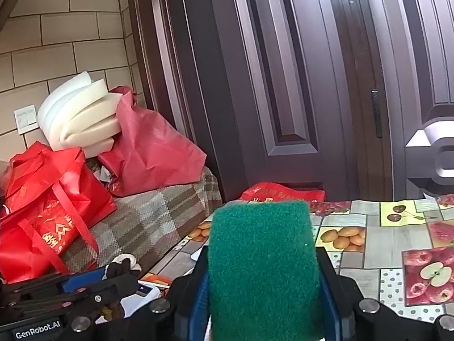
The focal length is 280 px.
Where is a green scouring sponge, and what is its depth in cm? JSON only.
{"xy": [264, 271], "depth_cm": 9.4}
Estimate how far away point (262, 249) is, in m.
0.099
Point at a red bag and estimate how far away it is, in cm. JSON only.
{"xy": [55, 197], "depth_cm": 51.7}
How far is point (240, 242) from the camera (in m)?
0.102
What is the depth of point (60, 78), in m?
0.753
